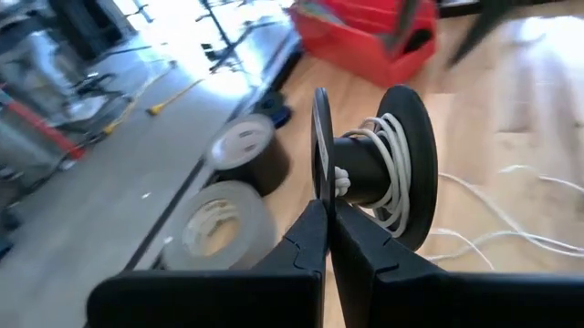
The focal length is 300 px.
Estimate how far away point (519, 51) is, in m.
0.451
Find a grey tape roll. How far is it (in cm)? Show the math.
Position in the image: (228, 200)
Edges: (174, 226), (274, 224)
Apparent size = √((274 − 174)² + (226 − 224)²) = 100 px
Real size ≈ 13.6 cm
Distance from the camera = focal length × real size ÷ apparent size = 300 × 13.6 ÷ 100 = 40.8 cm
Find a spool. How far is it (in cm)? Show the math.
Position in the image: (246, 156)
Edges: (216, 174), (279, 142)
Apparent size = √((279 − 216)² + (174 − 142)²) = 71 px
Real size ≈ 9.9 cm
Distance from the camera = focal length × real size ÷ apparent size = 300 × 9.9 ÷ 71 = 41.8 cm
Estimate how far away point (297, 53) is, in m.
0.678
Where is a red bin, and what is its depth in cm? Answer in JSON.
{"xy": [345, 44], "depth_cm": 51.4}
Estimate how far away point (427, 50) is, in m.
0.465
